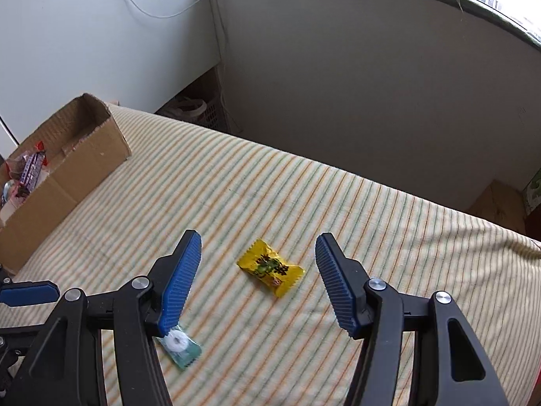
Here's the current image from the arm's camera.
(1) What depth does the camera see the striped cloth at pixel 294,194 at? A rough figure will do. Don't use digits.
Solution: twenty-two centimetres
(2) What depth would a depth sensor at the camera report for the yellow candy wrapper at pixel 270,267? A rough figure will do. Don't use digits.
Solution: eighteen centimetres
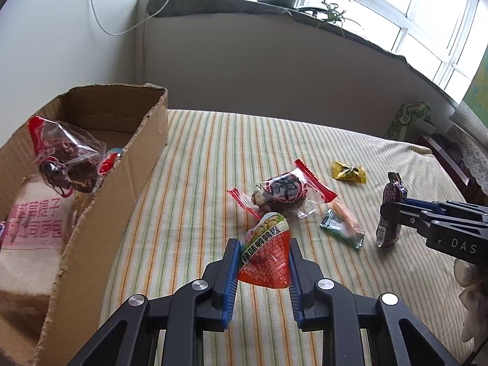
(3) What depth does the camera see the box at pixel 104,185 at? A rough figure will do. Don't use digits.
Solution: ten centimetres
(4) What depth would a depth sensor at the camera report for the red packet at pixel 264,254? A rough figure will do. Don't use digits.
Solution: ten centimetres
